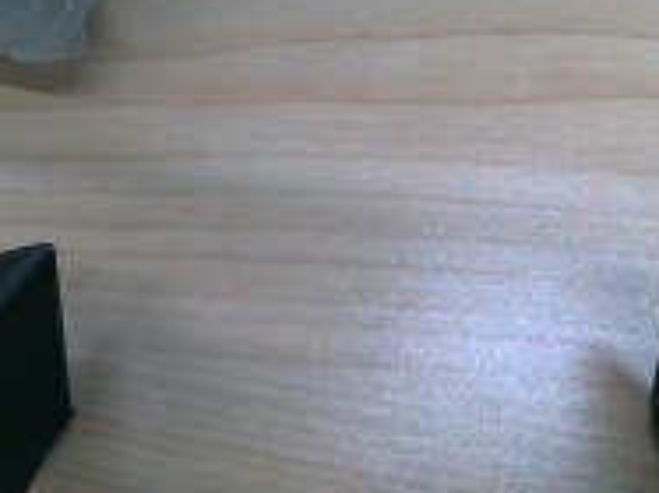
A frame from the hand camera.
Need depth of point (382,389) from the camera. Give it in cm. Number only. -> 10.8
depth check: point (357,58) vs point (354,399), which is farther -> point (357,58)
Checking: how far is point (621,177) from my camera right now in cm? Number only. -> 12.6
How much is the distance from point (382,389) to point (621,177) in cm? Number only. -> 5.4
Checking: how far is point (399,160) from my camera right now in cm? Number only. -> 12.5
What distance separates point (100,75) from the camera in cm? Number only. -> 13.1
